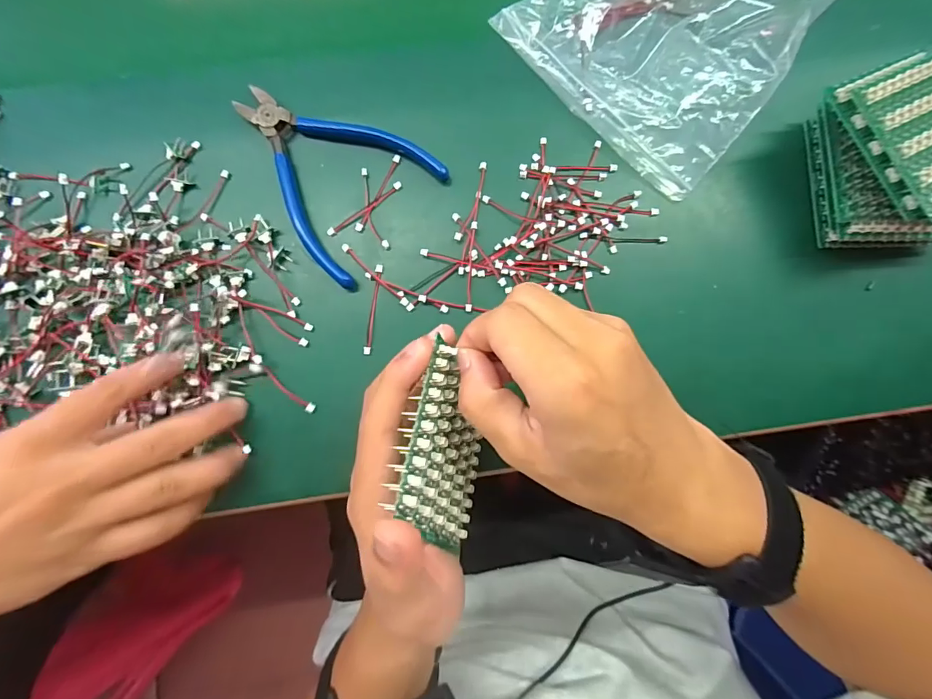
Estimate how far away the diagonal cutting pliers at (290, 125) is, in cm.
30.6
